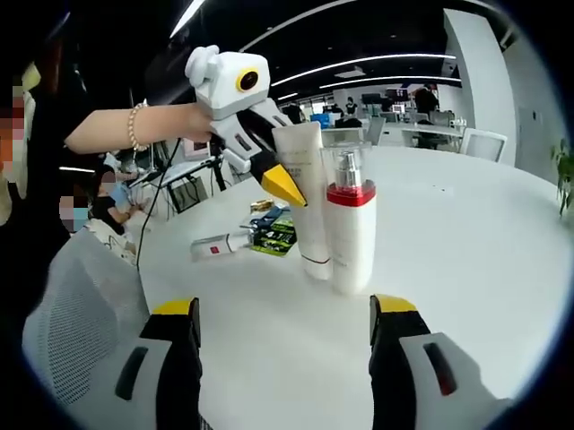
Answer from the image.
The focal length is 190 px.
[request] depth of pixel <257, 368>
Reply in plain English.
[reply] 14.2 cm.
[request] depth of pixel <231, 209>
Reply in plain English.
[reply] 53.4 cm.
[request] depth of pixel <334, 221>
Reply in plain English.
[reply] 16.6 cm.
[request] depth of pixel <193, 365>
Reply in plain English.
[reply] 5.6 cm.
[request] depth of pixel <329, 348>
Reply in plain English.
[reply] 14.9 cm.
